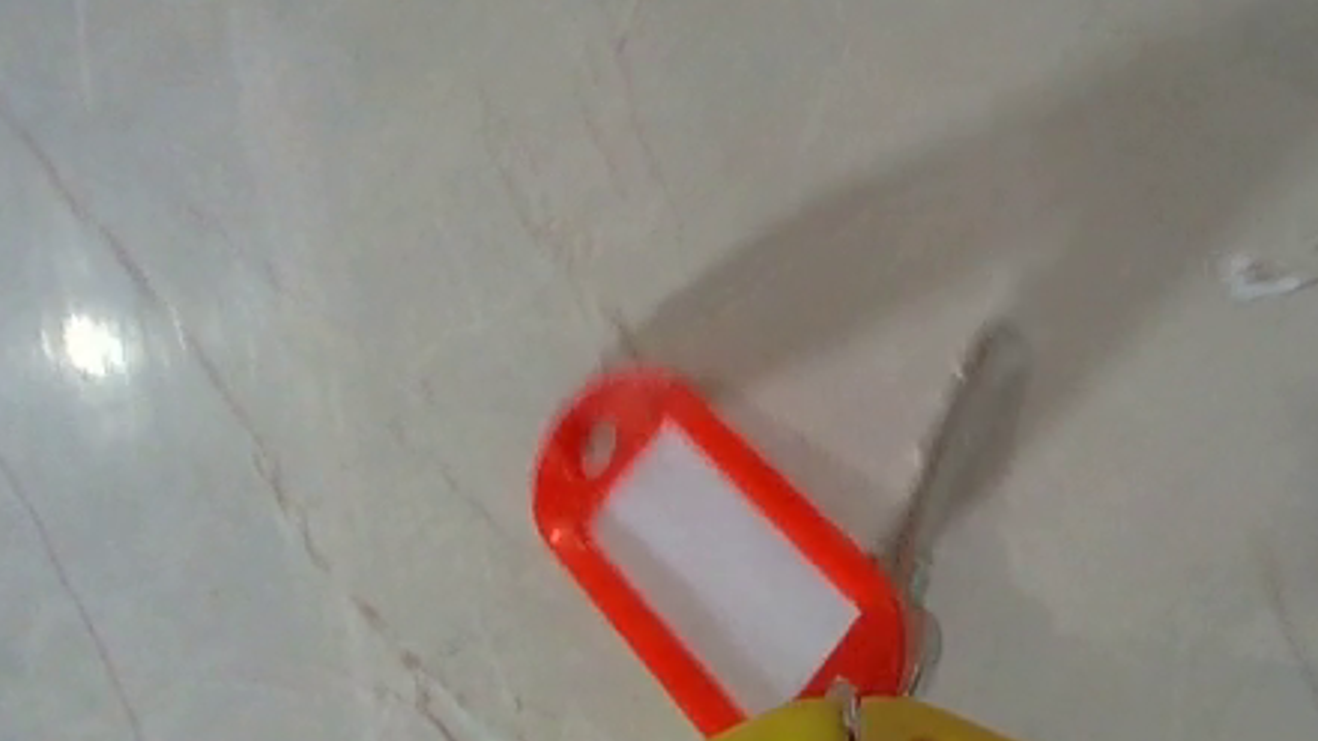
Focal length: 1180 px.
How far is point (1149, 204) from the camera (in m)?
0.133
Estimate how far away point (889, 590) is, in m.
0.126
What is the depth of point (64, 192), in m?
0.128
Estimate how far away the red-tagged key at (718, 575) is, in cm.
12.7
